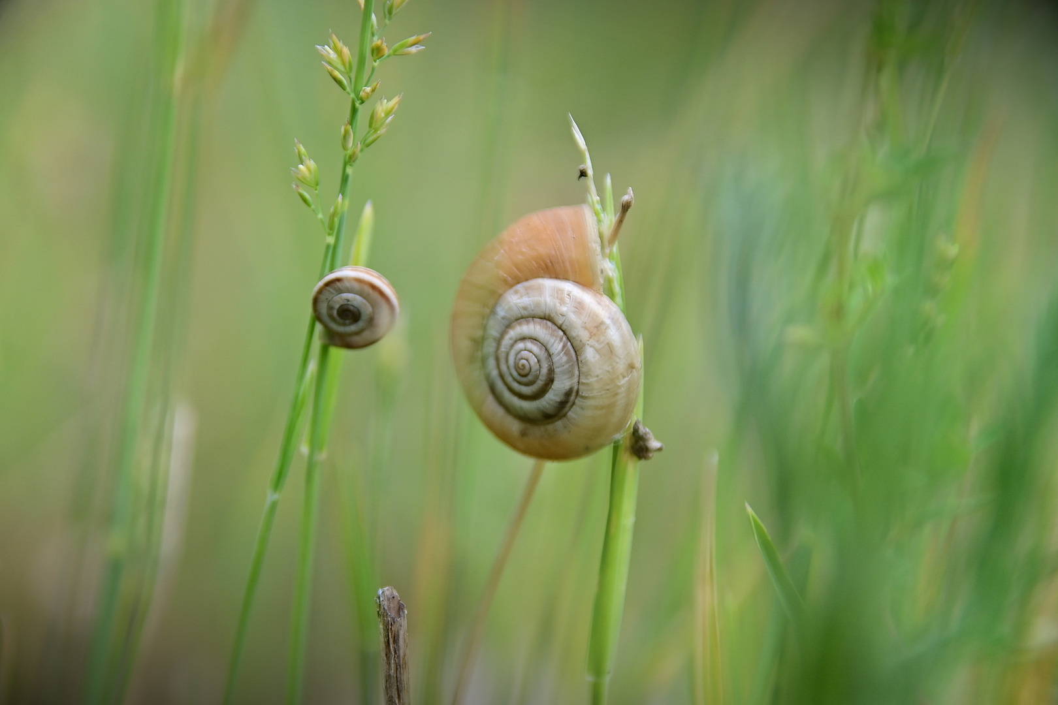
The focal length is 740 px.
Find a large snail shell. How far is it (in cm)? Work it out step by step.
Pixel: (545, 338)
Edges: (526, 216), (564, 459)
Span in pixels = √((564 - 526)² + (459 - 216)²) = 246 px
True span ≈ 1.9 cm
Depth = focal length × true span / span in pixels = 740 × 1.9 / 246 = 5.7 cm
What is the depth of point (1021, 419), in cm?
3.9
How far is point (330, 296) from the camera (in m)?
0.045
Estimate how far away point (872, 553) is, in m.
0.035
